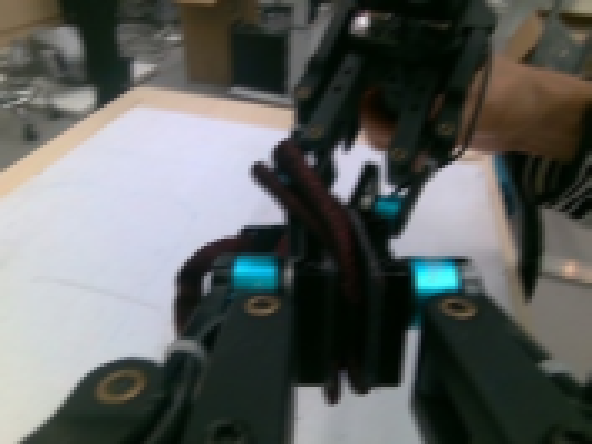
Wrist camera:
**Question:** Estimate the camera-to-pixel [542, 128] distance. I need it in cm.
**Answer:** 24.9

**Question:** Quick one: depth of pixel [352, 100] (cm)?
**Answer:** 19.0

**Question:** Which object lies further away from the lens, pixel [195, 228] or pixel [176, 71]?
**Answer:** pixel [176, 71]

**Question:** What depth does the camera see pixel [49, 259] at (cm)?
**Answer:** 35.1

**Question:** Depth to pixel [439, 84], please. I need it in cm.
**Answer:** 17.5

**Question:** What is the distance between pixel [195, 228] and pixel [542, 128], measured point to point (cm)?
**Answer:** 29.7

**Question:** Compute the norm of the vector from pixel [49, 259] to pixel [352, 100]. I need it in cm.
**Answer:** 30.5

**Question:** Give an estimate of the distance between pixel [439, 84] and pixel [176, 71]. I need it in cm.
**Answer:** 243.1

